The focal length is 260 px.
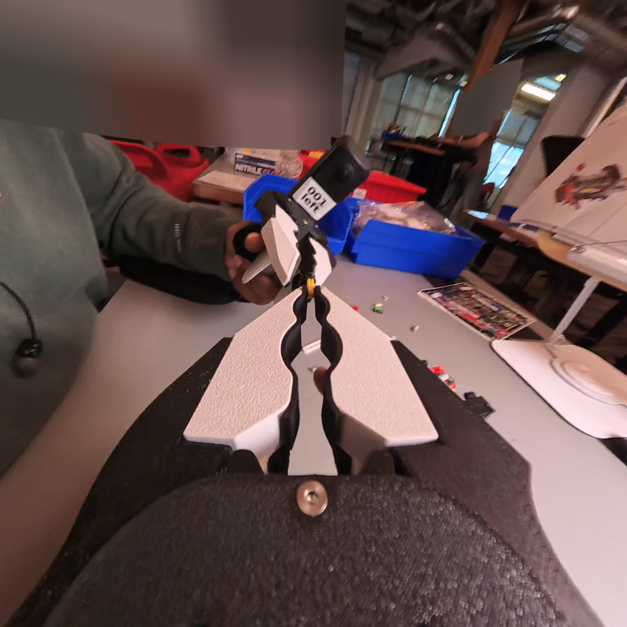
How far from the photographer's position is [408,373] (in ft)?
0.267

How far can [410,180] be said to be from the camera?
367.3cm

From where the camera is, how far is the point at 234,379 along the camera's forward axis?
79 mm

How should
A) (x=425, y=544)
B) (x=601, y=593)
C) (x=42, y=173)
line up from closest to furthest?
(x=425, y=544) < (x=601, y=593) < (x=42, y=173)

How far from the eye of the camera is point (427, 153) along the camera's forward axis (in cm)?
312.9

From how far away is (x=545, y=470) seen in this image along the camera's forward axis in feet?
0.830

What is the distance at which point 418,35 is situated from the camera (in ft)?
14.919

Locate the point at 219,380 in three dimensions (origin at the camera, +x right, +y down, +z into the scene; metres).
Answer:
(-0.028, 0.020, 0.079)

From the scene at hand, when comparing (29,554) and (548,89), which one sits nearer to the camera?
(29,554)

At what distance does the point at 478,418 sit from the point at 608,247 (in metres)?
0.435

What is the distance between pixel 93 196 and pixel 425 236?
554 millimetres

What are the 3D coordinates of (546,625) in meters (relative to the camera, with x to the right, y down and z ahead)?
(0.032, 0.043, 0.037)

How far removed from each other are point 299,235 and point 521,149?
677.1 centimetres

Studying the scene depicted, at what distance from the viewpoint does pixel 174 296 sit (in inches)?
13.96

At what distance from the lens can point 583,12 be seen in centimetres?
275.7

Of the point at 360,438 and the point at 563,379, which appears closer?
the point at 360,438

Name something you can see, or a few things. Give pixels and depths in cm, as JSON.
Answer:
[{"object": "instruction booklet", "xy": [475, 310], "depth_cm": 52.0}, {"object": "green sleeve", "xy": [152, 217], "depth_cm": 35.2}]

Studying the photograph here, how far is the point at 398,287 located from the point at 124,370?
0.461 m
